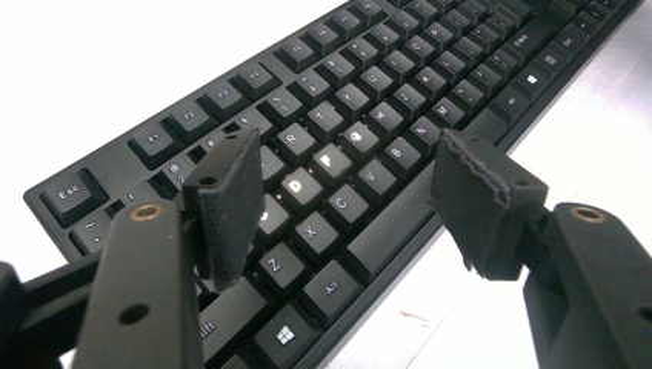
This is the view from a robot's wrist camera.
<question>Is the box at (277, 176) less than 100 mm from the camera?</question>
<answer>No box in view, so I can't say.</answer>
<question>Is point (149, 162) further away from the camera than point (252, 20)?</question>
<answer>No</answer>
